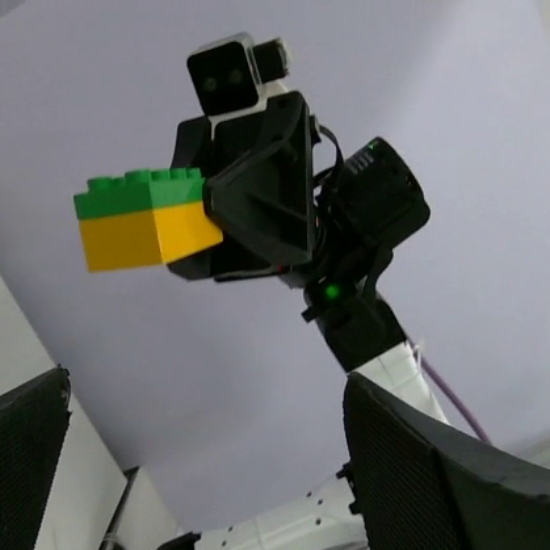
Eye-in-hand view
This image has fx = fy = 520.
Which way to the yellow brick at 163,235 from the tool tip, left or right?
left
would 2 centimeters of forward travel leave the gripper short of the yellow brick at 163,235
Yes
